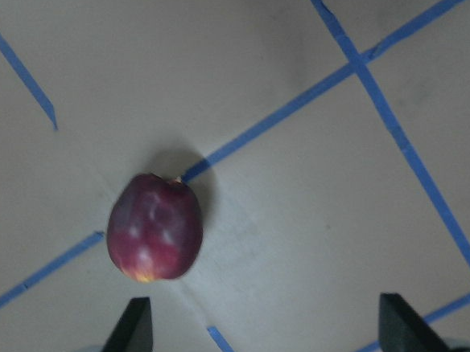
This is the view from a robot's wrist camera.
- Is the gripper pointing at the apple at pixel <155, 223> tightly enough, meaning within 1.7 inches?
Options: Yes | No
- No
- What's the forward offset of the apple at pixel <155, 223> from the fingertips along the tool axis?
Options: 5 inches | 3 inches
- 5 inches
